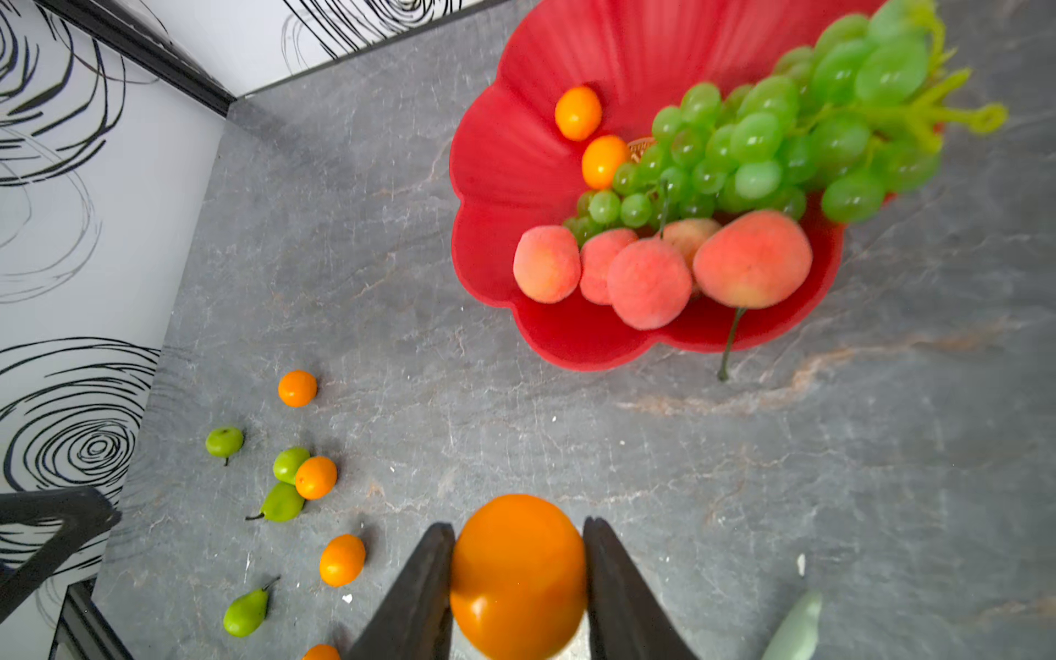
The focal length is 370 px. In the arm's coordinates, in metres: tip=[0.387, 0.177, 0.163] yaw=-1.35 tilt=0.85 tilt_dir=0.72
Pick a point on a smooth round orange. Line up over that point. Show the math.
Smooth round orange: at (517, 576)
Spot straight below the gripper: (512, 539)
Gap right in the picture ≈ 0.010 m
Gap up in the picture ≈ -0.002 m
Picture right, in the arm's axes = (cos(yaw), sin(yaw)) = (cos(-1.35), sin(-1.35)) = (0.219, -0.976)
Picture up, in the arm's axes = (-sin(yaw), cos(yaw)) = (0.976, 0.219)
Move = gap right × picture right + gap up × picture up = 0.010 × (0.219, -0.976) + (-0.002) × (0.976, 0.219) = (0.000, -0.010) m
New position = tip + move = (0.387, 0.177) + (0.000, -0.010) = (0.387, 0.167) m
Distance to move = √(0.000² + (-0.010)²) = 0.010 m
Lined up to begin with (within 0.02 m)? 0.010 < 0.02, so yes
